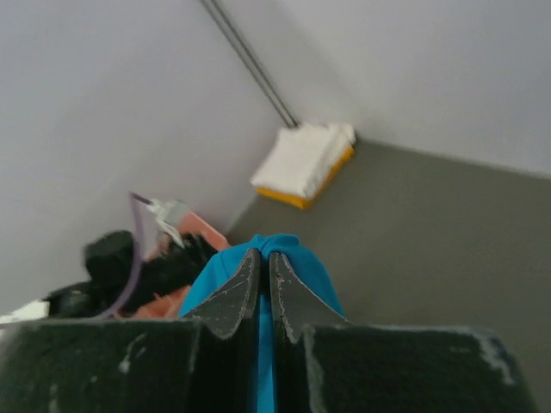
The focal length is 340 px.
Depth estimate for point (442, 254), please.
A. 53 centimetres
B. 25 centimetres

A

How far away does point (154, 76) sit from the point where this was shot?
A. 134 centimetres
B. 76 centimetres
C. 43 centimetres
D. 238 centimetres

B

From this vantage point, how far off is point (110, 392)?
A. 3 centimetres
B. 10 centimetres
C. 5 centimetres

A

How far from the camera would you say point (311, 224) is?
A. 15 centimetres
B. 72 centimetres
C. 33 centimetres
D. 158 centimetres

B

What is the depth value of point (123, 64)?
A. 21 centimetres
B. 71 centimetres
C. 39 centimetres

B

